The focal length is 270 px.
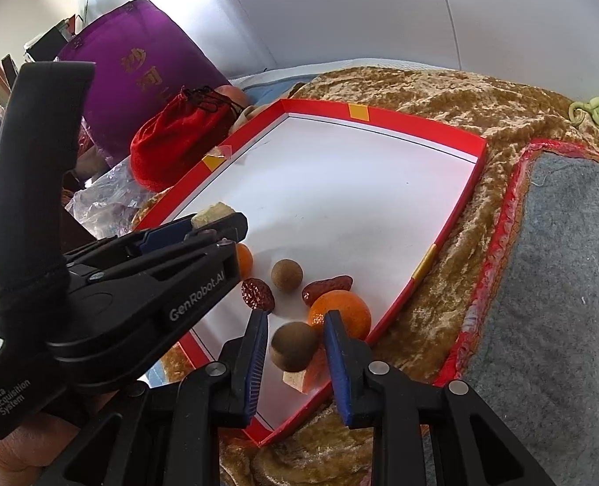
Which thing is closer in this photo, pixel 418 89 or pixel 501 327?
pixel 501 327

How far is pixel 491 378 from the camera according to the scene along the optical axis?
103 millimetres

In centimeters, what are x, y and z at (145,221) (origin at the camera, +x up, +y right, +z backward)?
(2.5, -17.5, -27.4)

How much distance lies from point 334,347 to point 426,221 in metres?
0.128

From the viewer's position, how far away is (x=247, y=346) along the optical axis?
9.1 centimetres

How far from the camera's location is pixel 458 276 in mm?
148

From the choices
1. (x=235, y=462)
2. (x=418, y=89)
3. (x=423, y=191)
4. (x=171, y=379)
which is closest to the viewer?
(x=235, y=462)

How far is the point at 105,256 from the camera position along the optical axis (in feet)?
0.412

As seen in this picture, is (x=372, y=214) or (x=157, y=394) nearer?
(x=157, y=394)

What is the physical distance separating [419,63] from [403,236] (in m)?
0.316

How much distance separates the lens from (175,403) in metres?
0.063

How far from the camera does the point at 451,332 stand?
13.1cm

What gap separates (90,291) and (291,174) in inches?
8.52

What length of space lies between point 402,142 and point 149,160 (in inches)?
12.00

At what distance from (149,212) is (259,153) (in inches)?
5.77

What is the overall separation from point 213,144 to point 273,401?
30.0 centimetres

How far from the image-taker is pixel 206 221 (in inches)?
6.84

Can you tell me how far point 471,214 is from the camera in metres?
0.164

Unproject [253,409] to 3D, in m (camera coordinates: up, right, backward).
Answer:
(-0.050, -0.014, -0.070)

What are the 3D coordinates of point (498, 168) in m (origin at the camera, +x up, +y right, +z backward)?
(0.062, 0.163, -0.172)

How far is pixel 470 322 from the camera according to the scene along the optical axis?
0.126 meters

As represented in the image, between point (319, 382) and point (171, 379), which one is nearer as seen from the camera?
point (319, 382)

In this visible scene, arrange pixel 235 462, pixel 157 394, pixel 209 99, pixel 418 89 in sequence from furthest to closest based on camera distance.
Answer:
pixel 209 99
pixel 418 89
pixel 235 462
pixel 157 394
